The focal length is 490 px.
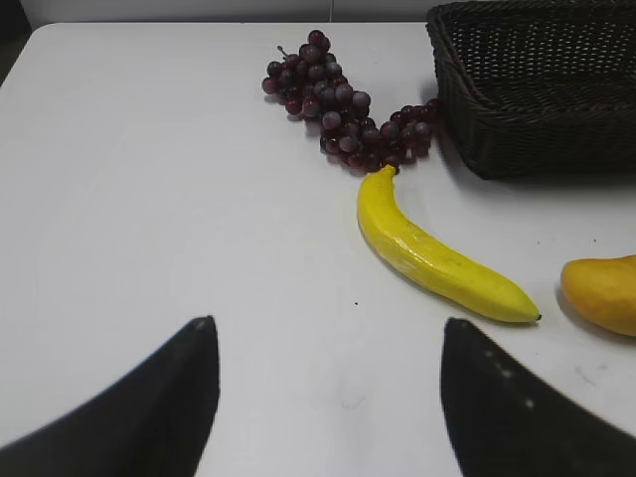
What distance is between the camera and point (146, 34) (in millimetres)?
637

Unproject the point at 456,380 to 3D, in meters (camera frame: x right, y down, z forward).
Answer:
(0.029, 0.034, 0.106)

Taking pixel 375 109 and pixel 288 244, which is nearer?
pixel 288 244

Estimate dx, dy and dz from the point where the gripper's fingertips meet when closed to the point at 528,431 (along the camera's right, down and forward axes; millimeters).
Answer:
(29, -1, -46)

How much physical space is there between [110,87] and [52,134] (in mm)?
91

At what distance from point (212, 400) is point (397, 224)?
304 mm

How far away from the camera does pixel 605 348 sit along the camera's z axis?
1.207 feet

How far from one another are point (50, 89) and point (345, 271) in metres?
0.408

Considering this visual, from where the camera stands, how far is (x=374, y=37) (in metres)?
0.643

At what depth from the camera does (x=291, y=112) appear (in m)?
0.526

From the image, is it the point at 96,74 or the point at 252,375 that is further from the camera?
the point at 96,74

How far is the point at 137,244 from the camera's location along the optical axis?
0.422m

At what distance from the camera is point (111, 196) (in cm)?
45.7

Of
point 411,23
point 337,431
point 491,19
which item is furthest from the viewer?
point 411,23

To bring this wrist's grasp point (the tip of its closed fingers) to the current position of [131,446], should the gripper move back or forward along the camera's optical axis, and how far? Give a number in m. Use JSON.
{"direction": "back", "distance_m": 0.049}

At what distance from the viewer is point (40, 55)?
0.603 m

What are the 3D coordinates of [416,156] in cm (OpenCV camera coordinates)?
(9.9, -7.0, 50.0)

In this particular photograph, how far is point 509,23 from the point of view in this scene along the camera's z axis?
0.516 m

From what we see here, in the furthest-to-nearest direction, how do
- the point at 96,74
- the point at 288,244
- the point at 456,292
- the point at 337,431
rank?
the point at 96,74 → the point at 288,244 → the point at 456,292 → the point at 337,431

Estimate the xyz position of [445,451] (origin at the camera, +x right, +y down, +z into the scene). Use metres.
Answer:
(0.081, 0.147, 0.320)

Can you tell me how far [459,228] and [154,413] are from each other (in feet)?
1.287

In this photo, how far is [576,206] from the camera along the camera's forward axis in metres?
0.459

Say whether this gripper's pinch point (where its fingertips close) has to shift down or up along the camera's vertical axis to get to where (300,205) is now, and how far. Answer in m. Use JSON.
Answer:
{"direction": "up", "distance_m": 0.051}

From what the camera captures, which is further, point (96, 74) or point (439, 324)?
point (96, 74)

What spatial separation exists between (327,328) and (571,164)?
0.927 ft

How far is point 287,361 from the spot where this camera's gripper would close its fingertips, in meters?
0.248

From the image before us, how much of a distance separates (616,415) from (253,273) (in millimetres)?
281
